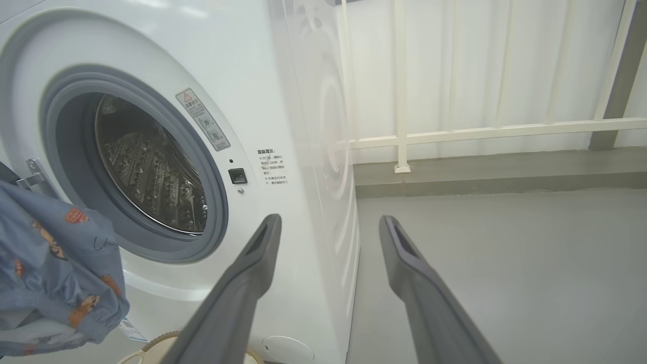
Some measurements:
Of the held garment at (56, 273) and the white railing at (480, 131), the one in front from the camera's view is the held garment.
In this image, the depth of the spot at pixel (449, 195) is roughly 105 centimeters.
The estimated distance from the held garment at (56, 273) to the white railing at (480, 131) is 121 centimeters.
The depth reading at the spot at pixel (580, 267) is 63 centimeters.
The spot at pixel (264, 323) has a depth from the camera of 45 centimeters.
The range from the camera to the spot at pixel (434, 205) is 101 centimeters.
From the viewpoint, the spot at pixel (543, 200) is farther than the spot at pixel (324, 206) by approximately 53 centimeters.
